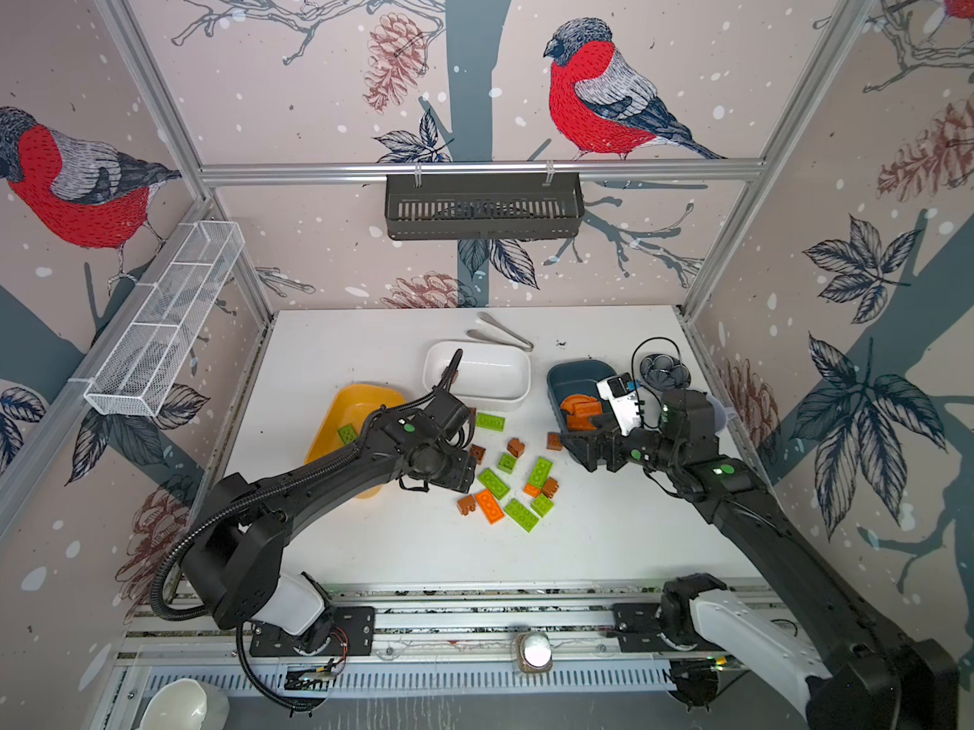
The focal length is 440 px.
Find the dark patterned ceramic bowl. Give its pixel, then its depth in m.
(660, 368), 1.072 m
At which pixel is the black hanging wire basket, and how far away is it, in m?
(482, 209), 1.087 m
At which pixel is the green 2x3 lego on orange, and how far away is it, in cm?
(539, 474), 91.7 cm
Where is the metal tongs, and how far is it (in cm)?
(496, 331), 121.2 cm
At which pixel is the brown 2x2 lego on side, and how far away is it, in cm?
(514, 446), 94.9 cm
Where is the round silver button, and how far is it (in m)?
(534, 649), 0.638 m
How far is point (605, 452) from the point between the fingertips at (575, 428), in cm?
9.8
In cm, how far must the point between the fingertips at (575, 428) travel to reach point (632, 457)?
12.2
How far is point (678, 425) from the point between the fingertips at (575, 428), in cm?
19.8
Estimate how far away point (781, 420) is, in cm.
93.0
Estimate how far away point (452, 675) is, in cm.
70.9
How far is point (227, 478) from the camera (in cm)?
45.8
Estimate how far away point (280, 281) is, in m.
1.214
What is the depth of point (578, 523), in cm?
88.3
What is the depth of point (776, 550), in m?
0.485
